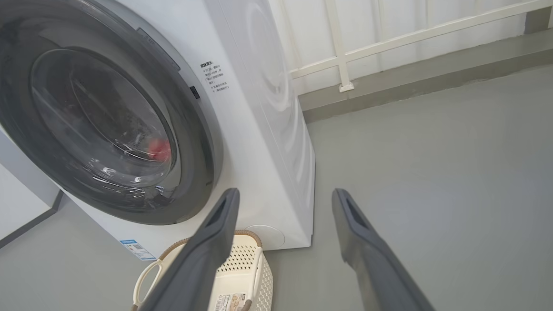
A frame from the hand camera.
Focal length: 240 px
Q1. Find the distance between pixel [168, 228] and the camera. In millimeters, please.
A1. 593

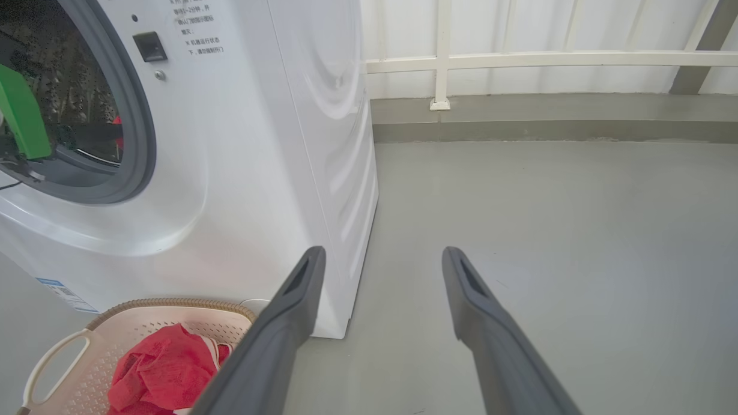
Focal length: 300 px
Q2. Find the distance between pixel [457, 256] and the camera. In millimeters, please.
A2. 88

